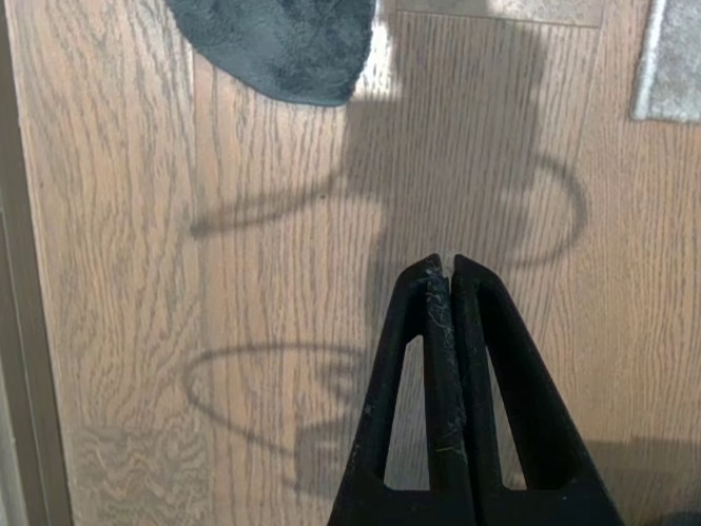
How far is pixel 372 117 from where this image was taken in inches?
18.00

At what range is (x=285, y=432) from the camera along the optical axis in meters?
0.54

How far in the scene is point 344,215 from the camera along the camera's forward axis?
48.0 cm

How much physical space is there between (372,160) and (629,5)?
18.5cm

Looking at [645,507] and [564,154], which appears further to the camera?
[645,507]

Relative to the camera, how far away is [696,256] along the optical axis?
473 millimetres

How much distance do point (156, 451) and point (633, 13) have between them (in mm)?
467

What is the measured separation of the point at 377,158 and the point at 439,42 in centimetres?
8.2

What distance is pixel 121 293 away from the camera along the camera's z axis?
509 millimetres

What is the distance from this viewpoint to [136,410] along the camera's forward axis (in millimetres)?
541

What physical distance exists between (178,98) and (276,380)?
0.21 metres

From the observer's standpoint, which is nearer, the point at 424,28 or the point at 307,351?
the point at 424,28

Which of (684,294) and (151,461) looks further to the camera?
(151,461)

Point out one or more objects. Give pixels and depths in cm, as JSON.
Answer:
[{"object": "cloth", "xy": [268, 5], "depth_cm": 39.8}]

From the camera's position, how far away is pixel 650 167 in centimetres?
45.6

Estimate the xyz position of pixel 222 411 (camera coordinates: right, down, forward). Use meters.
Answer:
(-0.099, 0.117, 0.538)

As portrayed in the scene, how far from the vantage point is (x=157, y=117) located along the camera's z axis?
465mm

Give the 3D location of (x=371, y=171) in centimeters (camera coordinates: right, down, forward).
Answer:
(1.5, -6.0, 46.9)
